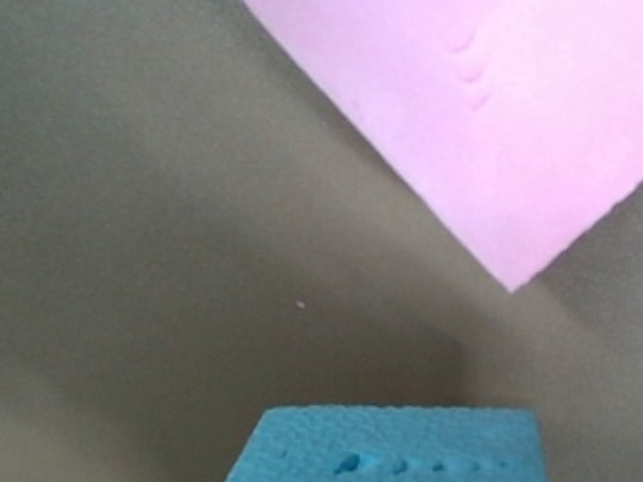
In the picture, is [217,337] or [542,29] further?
[217,337]

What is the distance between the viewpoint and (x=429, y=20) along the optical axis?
0.365 ft

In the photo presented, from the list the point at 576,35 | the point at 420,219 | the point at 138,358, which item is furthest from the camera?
the point at 138,358

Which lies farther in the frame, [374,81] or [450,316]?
[450,316]

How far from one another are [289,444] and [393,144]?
6.6 cm

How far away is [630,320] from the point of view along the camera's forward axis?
17.0 centimetres

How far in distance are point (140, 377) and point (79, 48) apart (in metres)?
0.081

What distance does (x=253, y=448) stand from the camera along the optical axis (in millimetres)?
147

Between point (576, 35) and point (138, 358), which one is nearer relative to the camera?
point (576, 35)

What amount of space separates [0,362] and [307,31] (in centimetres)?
13.5

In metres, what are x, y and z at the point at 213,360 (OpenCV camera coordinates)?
(-0.027, 0.030, 0.192)

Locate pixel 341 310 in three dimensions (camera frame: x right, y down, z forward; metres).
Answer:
(0.005, 0.017, 0.184)

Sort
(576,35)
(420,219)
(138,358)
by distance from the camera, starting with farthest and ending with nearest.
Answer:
(138,358)
(420,219)
(576,35)

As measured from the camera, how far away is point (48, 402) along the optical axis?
8.00 inches

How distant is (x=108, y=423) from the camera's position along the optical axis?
0.660 ft

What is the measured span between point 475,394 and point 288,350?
48 millimetres

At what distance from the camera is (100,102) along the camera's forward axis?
187mm

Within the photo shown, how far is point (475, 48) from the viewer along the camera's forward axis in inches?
4.35

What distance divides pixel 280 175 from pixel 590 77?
3.50 inches

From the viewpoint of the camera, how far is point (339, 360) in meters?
0.186

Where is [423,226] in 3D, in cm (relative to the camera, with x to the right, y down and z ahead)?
(2.5, -0.3, 17.6)

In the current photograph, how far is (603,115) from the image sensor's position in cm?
10.8

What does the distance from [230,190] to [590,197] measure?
9.7 cm
